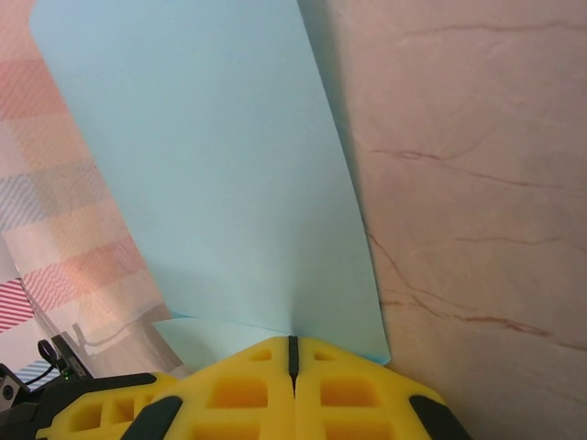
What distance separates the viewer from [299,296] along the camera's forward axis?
84 millimetres

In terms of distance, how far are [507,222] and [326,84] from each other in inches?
1.39

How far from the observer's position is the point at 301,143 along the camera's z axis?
0.066m

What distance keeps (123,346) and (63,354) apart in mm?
295

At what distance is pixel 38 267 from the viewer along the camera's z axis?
0.412 m

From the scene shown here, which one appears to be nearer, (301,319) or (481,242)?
(481,242)

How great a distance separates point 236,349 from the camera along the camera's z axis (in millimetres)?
119

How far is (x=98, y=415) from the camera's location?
132mm

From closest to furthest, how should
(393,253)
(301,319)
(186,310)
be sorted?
(393,253) < (301,319) < (186,310)

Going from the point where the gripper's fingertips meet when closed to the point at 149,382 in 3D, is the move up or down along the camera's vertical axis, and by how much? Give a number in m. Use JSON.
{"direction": "down", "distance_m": 0.029}

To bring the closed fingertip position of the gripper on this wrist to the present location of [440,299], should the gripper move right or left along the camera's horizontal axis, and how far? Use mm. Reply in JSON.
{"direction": "right", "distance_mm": 24}

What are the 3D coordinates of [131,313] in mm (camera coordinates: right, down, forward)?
(-87, 51, 197)

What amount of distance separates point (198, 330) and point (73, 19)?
11.1 centimetres

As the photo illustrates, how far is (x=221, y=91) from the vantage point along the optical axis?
0.075 metres

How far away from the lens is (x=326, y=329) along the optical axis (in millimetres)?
83

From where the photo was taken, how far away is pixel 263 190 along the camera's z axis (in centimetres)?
7.8

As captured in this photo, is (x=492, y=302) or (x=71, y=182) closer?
(x=492, y=302)

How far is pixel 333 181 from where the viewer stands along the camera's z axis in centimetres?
6.5

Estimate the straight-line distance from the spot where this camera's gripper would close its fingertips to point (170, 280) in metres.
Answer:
0.064

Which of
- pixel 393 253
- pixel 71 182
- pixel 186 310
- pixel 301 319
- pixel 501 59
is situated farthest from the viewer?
pixel 71 182

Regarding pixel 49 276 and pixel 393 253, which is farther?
pixel 49 276

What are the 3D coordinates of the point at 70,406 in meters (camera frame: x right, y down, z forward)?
(-0.079, 0.067, 0.129)

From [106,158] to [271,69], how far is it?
0.094m

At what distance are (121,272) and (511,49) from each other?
188 millimetres

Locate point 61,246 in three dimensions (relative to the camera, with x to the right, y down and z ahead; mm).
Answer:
(-171, 19, 269)

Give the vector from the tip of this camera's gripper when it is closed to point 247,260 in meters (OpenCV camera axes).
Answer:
(-0.012, -0.025, 0.000)

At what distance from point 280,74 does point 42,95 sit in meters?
0.167
